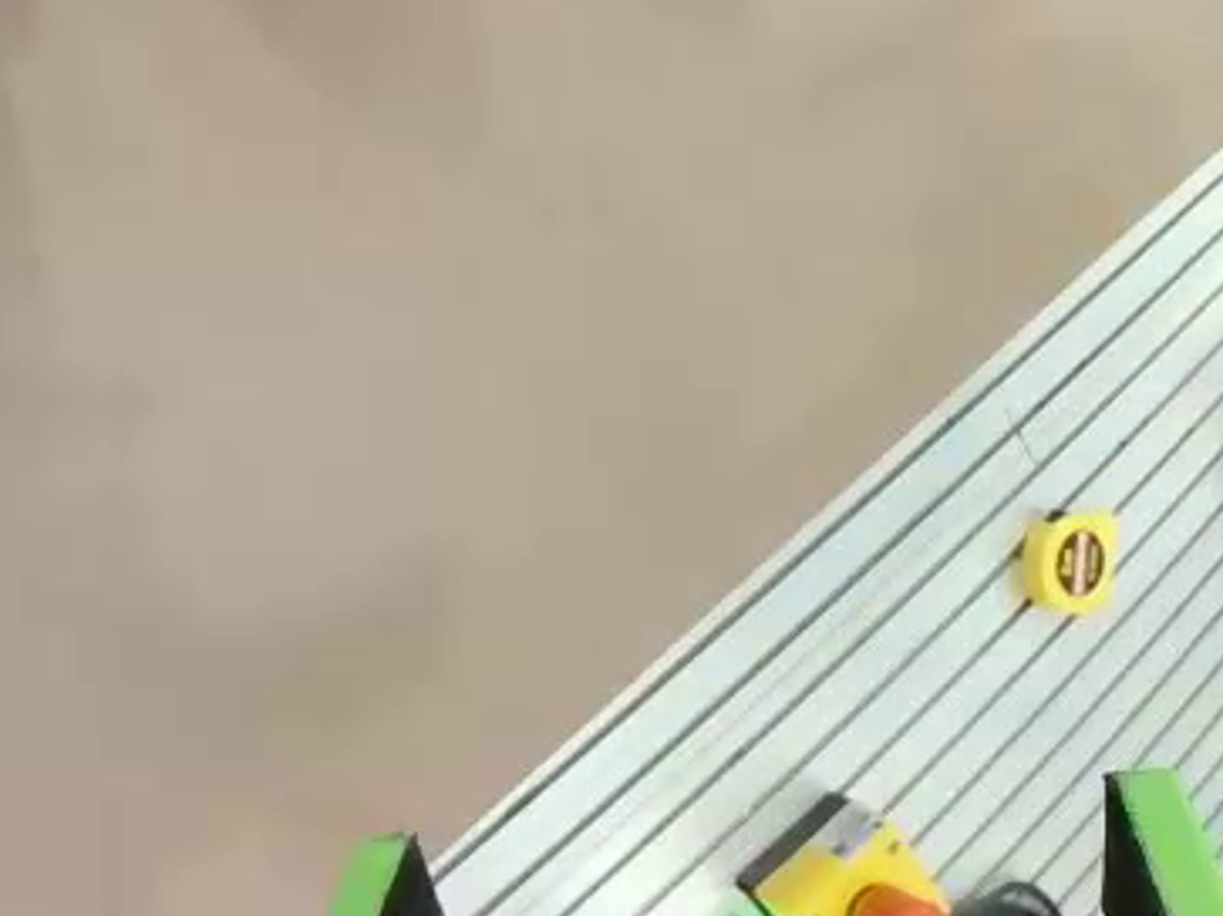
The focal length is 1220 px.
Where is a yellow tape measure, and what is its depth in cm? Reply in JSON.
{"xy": [1066, 567], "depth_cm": 70.1}
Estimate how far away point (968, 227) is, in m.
0.50
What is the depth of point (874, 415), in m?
0.48
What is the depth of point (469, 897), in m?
0.56
